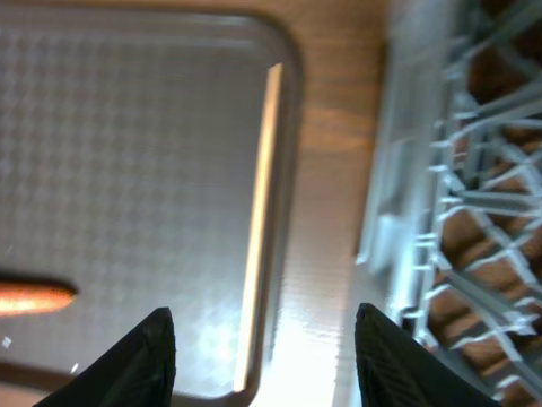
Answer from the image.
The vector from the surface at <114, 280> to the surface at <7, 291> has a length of 3in.
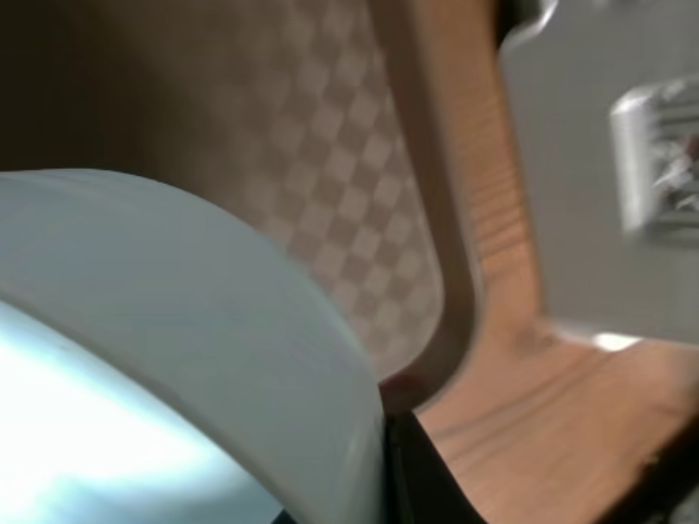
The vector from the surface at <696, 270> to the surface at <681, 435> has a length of 9in.
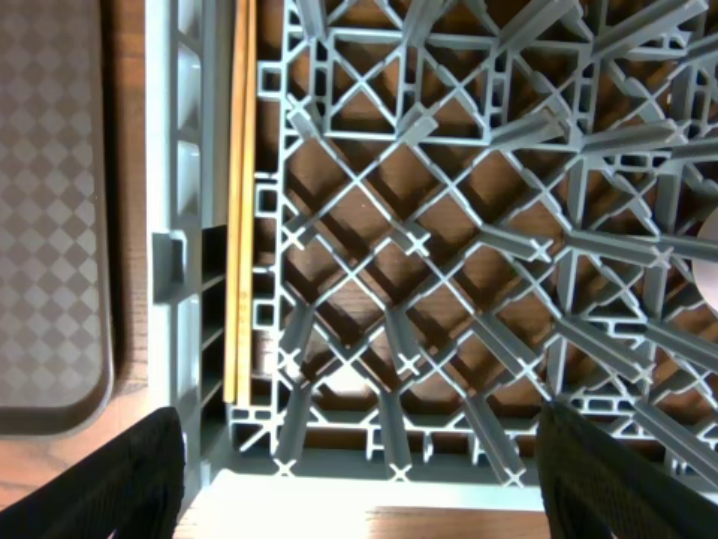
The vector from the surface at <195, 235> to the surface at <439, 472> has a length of 8in.
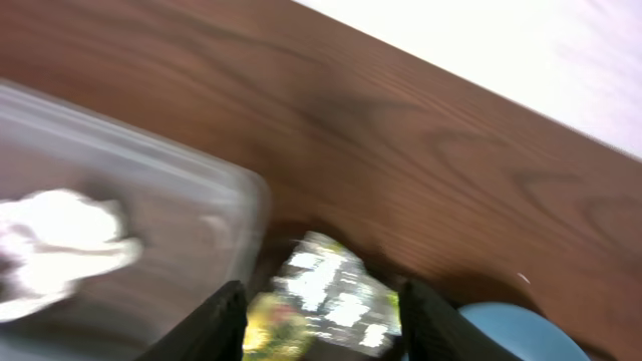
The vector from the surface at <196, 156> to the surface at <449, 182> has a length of 10in.
